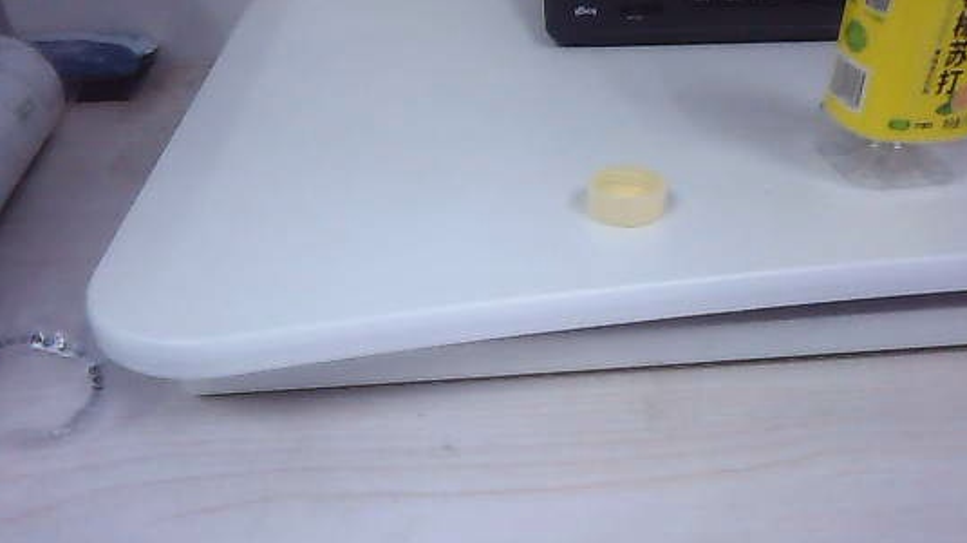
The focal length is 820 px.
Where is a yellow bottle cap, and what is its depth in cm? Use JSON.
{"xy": [628, 198], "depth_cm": 34.1}
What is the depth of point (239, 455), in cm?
32.6
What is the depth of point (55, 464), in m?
0.32
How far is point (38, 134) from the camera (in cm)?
52.0
